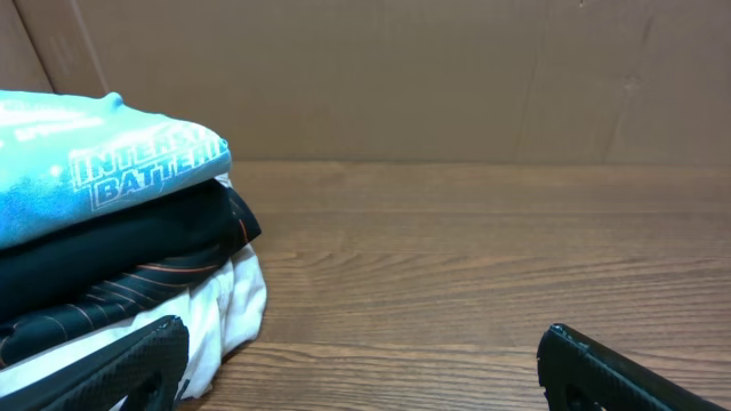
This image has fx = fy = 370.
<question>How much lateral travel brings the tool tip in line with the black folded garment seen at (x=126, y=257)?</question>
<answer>Left: 0.156 meters</answer>
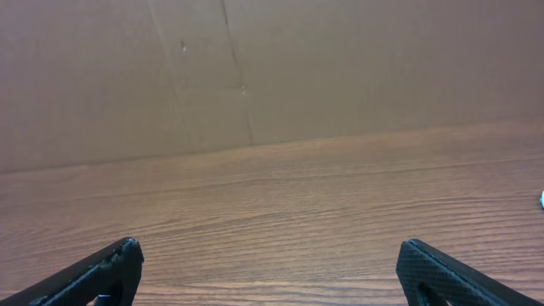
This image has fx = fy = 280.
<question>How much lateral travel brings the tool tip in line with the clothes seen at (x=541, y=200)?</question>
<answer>Right: 0.341 meters</answer>
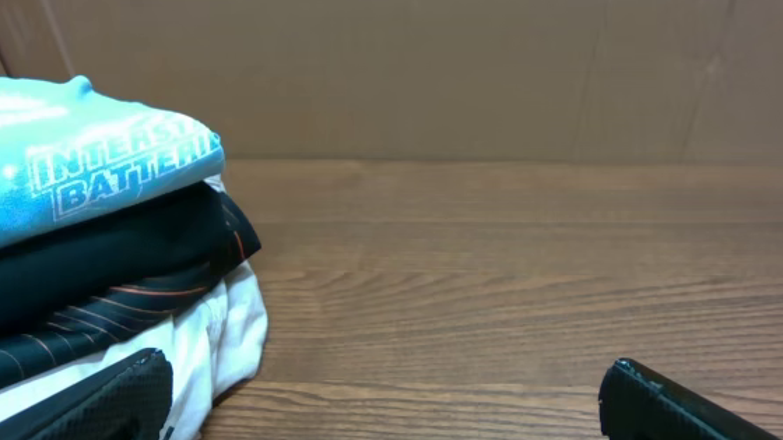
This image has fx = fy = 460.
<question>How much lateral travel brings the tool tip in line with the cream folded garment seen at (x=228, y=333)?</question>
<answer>Left: 0.108 meters</answer>
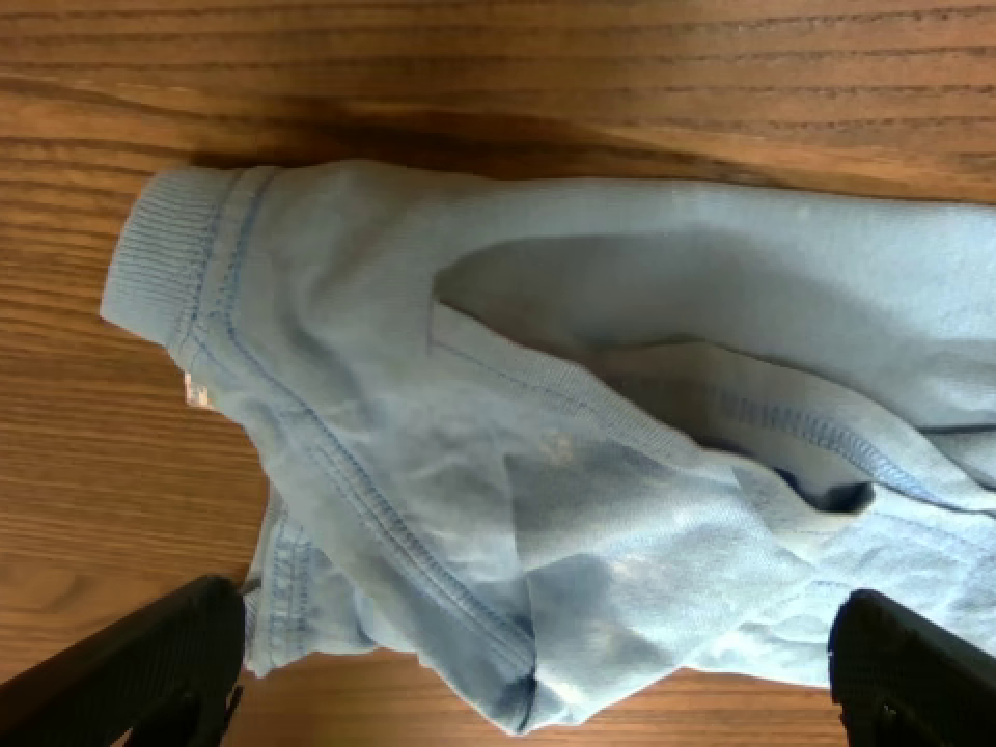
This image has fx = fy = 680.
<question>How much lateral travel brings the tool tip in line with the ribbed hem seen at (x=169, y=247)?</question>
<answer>Left: 0.079 meters</answer>
